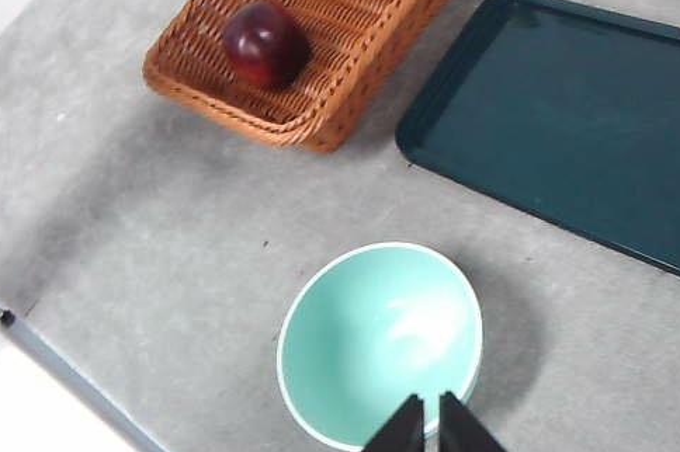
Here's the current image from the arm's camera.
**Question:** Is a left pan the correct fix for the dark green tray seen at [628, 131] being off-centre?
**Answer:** no

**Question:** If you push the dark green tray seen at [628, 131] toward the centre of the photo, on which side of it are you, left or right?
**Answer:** right

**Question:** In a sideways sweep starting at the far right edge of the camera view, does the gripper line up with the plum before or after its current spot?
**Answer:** after

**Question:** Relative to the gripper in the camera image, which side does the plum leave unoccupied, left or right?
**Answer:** right

